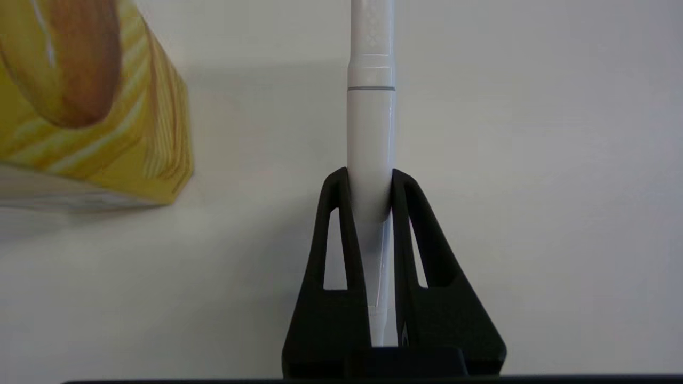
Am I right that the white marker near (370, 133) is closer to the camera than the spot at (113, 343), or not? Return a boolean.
true
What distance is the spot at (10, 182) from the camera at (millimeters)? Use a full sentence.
Seen from the camera, the spot at (10, 182) lies at a depth of 70 mm.
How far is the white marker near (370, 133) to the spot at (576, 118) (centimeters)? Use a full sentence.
The vector from the white marker near (370, 133) to the spot at (576, 118) has a length of 15 cm.
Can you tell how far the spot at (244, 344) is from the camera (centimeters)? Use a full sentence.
The distance between the lens and the spot at (244, 344) is 15 cm.
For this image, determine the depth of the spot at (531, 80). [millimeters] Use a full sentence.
In this image, the depth of the spot at (531, 80) is roughly 188 mm.
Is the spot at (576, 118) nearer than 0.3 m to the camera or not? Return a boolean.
true
